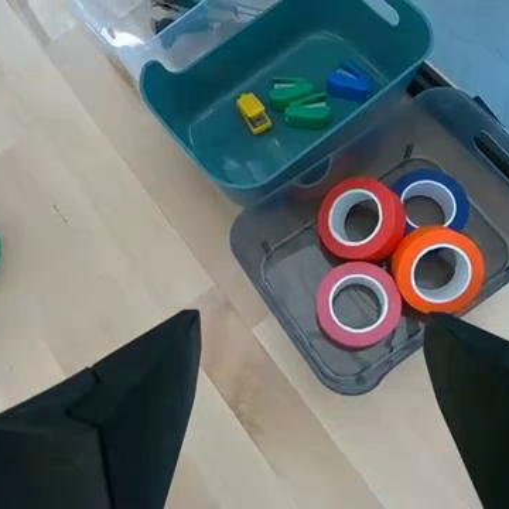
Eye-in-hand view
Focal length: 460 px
(1) If this image were split down the middle into two tiles, which tile would lack the blue roll at (431, 184), right or left? Format: JSON
Solution: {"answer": "left"}
(2) If this photo were cut into a left photo and a right photo, which one, right or left, would the blue roll at (431, 184) mostly fit into? Format: JSON
Solution: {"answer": "right"}
